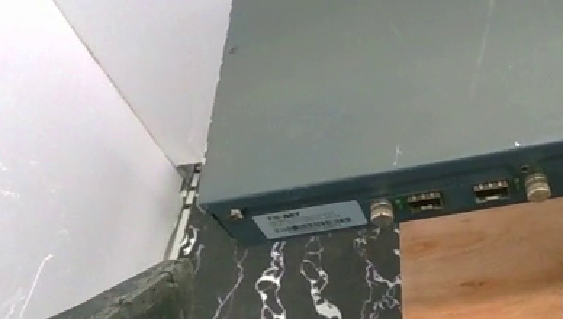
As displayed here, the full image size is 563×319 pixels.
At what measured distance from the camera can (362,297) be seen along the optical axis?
1.885ft

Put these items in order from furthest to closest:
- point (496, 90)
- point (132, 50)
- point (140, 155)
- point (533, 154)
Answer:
point (140, 155) → point (132, 50) → point (496, 90) → point (533, 154)

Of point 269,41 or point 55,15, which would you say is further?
point 55,15

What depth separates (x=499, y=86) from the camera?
262mm

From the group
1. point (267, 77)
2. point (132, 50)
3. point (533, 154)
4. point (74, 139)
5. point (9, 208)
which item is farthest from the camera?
point (132, 50)

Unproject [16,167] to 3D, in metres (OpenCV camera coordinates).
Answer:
(-0.226, 0.009, 0.591)

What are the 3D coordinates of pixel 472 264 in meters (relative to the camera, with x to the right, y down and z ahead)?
(0.171, 0.094, 0.540)

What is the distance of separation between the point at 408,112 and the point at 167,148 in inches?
22.44

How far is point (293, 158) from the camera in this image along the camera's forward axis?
0.919 feet

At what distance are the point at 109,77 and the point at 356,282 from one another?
0.360 metres

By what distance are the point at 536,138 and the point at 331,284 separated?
38.7cm

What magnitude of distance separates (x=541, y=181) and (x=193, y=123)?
0.568m

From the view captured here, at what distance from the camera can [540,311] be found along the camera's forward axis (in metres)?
0.484

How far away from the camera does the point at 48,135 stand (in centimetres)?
63.6

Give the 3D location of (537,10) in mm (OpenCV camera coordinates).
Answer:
(119, -70, 281)

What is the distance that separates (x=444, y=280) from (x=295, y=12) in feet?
0.987

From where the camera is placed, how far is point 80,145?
0.674 metres

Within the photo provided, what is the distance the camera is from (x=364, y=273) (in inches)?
23.35

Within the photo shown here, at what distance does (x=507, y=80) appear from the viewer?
26.2 cm

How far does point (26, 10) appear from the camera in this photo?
0.637 metres

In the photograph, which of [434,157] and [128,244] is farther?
[128,244]

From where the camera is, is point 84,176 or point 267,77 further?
point 84,176

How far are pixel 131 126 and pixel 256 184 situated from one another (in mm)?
508
